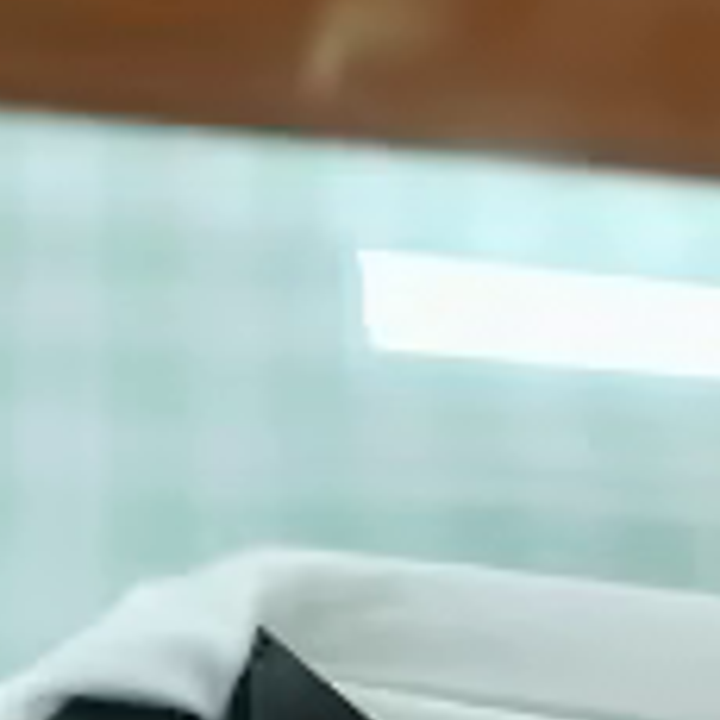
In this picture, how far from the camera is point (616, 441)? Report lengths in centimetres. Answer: It's 73.0 centimetres away.
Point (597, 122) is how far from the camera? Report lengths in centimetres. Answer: I'd estimate 84.3 centimetres.
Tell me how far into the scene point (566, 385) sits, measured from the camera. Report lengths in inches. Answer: Roughly 29.2 inches from the viewpoint.
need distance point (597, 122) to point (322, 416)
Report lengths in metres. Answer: About 0.261 metres apart.
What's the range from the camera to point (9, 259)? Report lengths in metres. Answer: Roughly 0.694 metres.
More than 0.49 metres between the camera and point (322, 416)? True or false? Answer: True.
